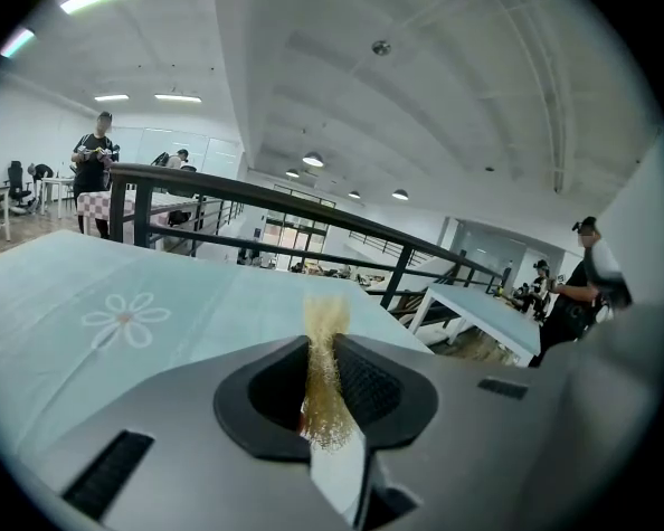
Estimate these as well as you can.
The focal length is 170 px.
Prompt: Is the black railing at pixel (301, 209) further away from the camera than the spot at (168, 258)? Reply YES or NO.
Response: YES

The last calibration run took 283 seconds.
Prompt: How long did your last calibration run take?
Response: 283 seconds

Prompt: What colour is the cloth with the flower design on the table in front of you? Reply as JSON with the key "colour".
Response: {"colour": "light blue"}

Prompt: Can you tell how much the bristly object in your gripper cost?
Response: No, I can't tell its price from the picture.

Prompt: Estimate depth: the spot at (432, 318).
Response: Looks like 5.3 ft.

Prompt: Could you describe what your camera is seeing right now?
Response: A gripper holds a brush-like object with golden-brown bristles beside a cloth-covered table, with a dark railing and several people in a large white room behind it.

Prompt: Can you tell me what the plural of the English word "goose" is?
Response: The plural of "goose" is "geese".

